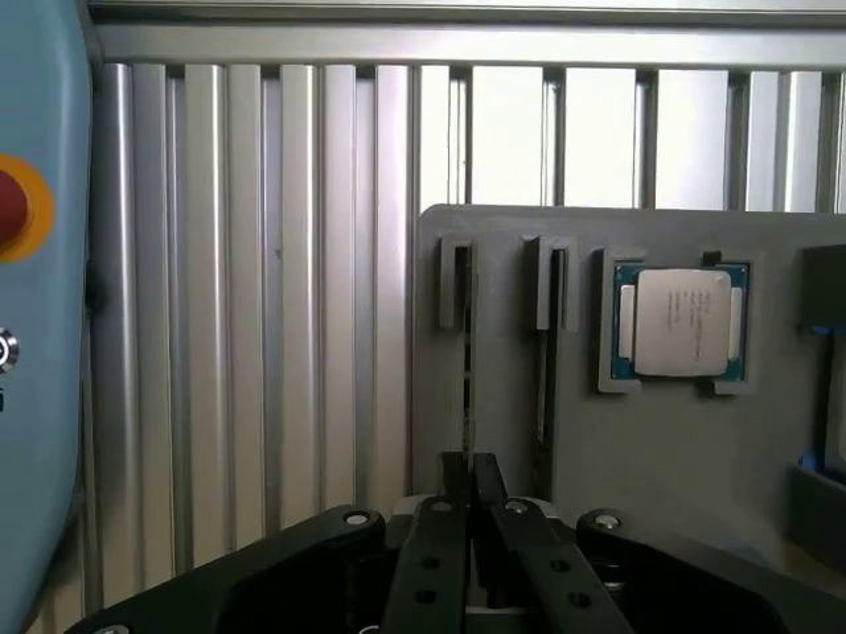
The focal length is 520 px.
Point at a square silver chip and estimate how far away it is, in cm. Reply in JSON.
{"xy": [682, 316], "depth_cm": 20.2}
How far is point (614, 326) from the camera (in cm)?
20.5
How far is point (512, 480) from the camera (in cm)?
21.8
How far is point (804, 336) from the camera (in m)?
0.22
